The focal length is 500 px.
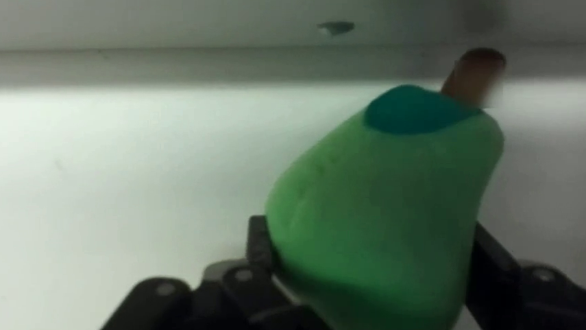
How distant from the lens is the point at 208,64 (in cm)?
17.2

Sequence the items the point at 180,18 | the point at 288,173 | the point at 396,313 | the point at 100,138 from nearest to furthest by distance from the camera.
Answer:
the point at 180,18, the point at 396,313, the point at 288,173, the point at 100,138

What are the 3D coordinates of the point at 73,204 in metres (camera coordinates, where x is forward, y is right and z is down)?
(0.174, -0.078, 0.014)

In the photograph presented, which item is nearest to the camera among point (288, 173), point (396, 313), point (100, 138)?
point (396, 313)

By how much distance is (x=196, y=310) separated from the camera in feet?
0.38

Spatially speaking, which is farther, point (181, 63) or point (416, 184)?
point (181, 63)

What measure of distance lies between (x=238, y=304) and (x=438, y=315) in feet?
0.18

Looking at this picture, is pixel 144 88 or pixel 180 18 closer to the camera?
pixel 180 18

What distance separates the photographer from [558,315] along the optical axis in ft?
0.33

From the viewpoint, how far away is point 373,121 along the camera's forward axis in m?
0.15

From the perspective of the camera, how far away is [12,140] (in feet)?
0.56

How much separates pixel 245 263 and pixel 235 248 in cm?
5.6

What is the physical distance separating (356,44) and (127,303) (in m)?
0.11

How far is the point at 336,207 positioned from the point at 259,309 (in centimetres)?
4.4

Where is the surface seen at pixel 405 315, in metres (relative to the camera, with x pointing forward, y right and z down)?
(0.131, 0.029, 0.039)

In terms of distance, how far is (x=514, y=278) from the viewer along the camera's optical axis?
12.7 cm

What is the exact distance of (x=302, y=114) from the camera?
0.583 ft

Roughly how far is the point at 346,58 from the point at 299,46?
0.056 feet

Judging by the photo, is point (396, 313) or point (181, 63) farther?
point (181, 63)

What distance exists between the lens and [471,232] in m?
0.14

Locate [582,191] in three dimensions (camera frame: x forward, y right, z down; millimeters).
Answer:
(191, 106, 10)

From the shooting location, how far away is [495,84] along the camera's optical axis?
0.592 feet

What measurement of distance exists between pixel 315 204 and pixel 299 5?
6.0 centimetres
